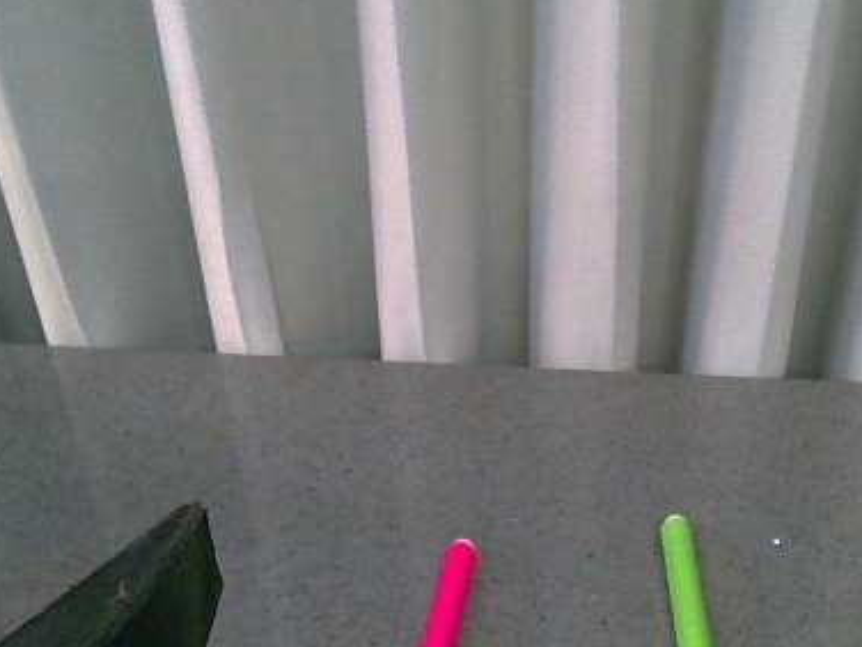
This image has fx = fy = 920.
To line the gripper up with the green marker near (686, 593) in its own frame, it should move 3.2 inches to the right and 10.3 inches down.
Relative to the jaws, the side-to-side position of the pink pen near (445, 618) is 1.4 inches to the left.
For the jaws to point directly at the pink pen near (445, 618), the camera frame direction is down.
